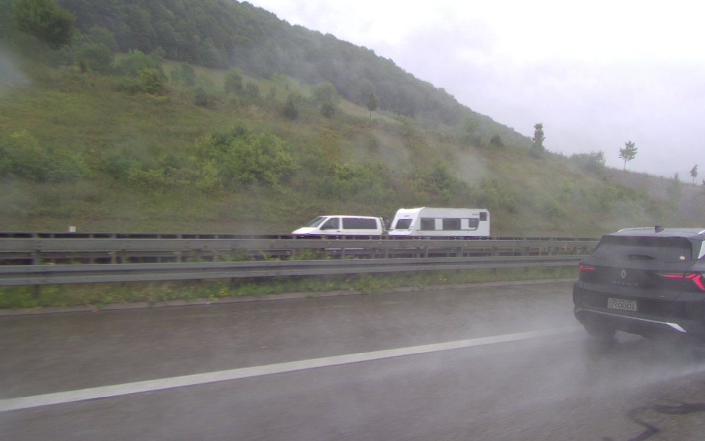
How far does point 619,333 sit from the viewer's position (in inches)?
175

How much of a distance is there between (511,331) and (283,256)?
6.61 meters

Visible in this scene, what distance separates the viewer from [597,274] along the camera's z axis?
4.49 m

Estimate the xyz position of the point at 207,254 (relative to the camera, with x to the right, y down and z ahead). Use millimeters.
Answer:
(-3308, 760, 11313)

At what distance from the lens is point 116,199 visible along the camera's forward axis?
100ft

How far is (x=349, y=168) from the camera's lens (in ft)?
142

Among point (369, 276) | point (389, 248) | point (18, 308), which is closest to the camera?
point (18, 308)

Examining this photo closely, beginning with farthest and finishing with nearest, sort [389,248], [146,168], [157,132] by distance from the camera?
[157,132] > [146,168] > [389,248]

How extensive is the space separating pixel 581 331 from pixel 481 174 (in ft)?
154

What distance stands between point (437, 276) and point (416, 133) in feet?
181

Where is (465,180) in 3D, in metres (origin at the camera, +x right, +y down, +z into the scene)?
(11.94, -4.00, 50.68)

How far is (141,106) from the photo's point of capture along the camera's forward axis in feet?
152

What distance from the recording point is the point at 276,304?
33.9 feet

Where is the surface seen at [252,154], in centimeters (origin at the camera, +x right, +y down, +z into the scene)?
(-764, -490, 3787)

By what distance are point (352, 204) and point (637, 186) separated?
48818 millimetres

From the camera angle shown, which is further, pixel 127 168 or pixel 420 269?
pixel 127 168

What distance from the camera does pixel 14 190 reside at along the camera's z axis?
2832cm

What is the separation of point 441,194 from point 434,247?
30.3m

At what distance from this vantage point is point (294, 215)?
34900mm

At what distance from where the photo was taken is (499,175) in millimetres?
60440

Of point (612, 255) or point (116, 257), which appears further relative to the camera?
point (116, 257)

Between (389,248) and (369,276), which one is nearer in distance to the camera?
(369,276)

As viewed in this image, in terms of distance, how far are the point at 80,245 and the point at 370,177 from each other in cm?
3559
